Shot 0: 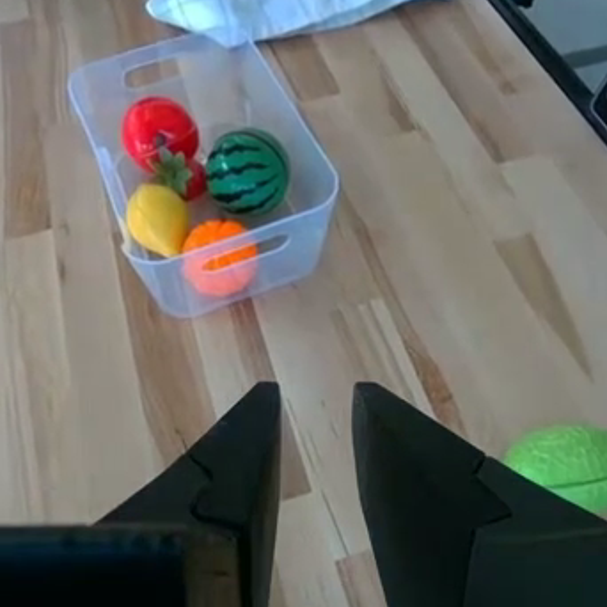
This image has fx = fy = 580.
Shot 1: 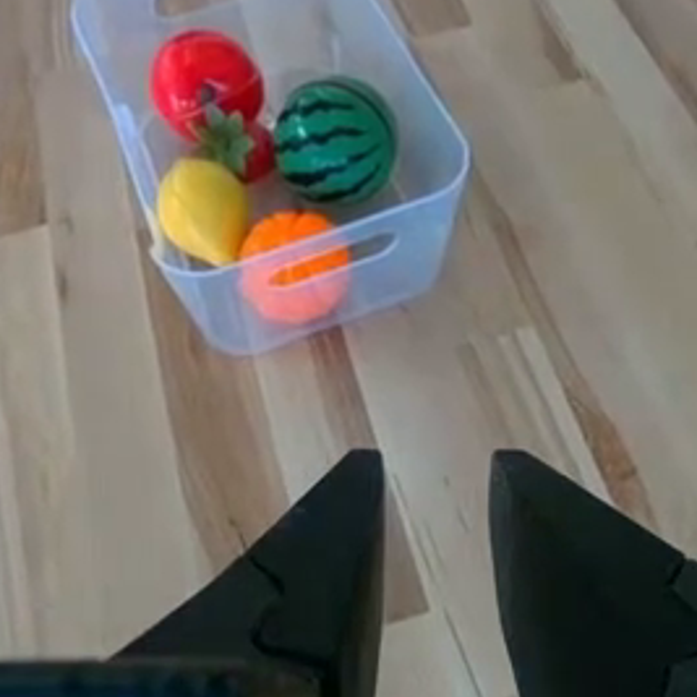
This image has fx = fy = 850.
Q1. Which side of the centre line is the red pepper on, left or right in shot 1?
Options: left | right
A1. left

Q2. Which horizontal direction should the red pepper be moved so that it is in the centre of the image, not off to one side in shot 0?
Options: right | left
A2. right

